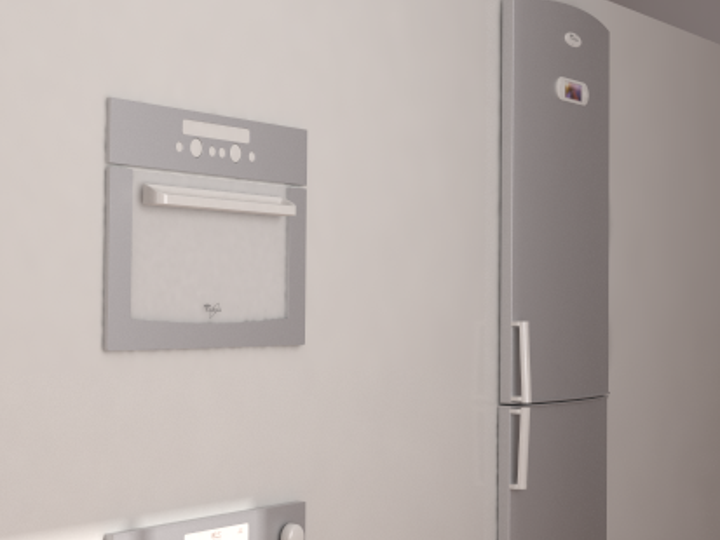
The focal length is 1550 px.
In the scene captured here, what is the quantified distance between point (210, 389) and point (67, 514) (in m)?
0.44

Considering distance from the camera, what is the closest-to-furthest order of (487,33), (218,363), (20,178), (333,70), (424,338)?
(20,178) < (218,363) < (333,70) < (424,338) < (487,33)

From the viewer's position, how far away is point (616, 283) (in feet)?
15.2

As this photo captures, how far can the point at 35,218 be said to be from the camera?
2.60 metres

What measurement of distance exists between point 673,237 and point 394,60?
5.70 ft

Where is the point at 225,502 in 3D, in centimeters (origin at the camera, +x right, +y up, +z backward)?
(-26, -46, -304)

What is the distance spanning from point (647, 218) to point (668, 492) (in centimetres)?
87

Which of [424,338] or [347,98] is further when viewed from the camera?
[424,338]

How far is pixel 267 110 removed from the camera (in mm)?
3161

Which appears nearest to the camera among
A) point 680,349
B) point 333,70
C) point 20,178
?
point 20,178

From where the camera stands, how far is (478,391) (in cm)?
391

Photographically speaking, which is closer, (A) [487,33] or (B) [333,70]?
(B) [333,70]

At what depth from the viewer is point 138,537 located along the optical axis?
9.16ft

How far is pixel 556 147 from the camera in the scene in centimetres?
414

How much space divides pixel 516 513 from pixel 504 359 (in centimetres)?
39

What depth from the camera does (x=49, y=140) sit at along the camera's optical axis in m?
2.63

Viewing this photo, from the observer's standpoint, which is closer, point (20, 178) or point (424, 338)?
point (20, 178)

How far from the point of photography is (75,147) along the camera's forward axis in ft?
8.81

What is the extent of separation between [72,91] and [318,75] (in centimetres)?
77

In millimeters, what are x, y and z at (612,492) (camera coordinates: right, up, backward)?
(739, -651, -4590)

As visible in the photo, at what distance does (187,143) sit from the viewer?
2.93 metres

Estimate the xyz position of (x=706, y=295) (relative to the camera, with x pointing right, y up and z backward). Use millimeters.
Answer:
(1159, -83, -5240)

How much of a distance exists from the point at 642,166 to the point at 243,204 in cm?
210
